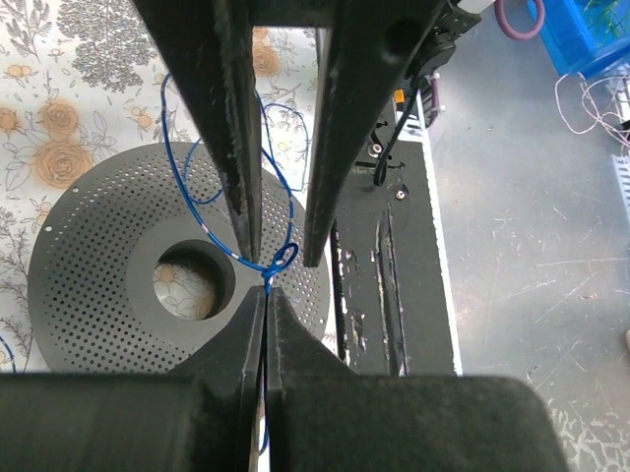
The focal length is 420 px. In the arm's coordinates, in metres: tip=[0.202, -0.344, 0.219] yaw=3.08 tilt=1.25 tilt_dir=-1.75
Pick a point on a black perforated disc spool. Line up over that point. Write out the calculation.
Black perforated disc spool: at (91, 285)
Going straight down, the gripper lands at: (182, 349)
Offset right in the picture ≈ -0.068 m
Offset up in the picture ≈ 0.029 m
Picture right, in the arm's axes = (cos(yaw), sin(yaw)) = (cos(3.08), sin(3.08)) = (-0.998, 0.062)
Picture up, in the arm's axes = (-sin(yaw), cos(yaw)) = (-0.062, -0.998)
Move = offset right · picture right + offset up · picture up = -0.068 · (-0.998, 0.062) + 0.029 · (-0.062, -0.998) = (0.066, -0.033) m
Goal = tip + move = (0.202, -0.344) + (0.066, -0.033) = (0.268, -0.377) m
Length of the move = √(0.066² + (-0.033)²) = 0.074 m
Lined up to begin with (within 0.02 m)? 0.074 ≥ 0.02, so no
